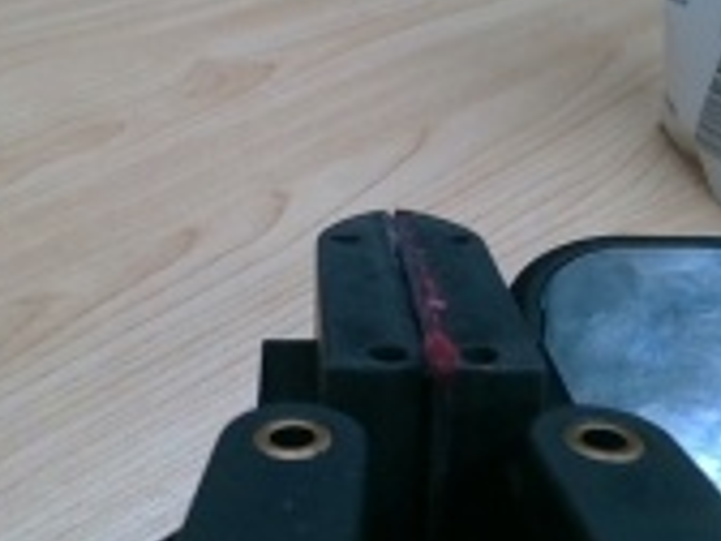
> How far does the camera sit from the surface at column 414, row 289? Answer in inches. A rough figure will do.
It's roughly 4 in from the lens.
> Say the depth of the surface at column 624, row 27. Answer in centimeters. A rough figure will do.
Close to 41 cm.
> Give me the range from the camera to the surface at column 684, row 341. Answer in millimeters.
About 112 mm from the camera.
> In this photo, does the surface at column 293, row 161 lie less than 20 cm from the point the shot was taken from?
no
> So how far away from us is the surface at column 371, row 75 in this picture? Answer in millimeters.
About 346 mm.
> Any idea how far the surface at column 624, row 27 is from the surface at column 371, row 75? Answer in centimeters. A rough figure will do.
It comes to 13 cm.
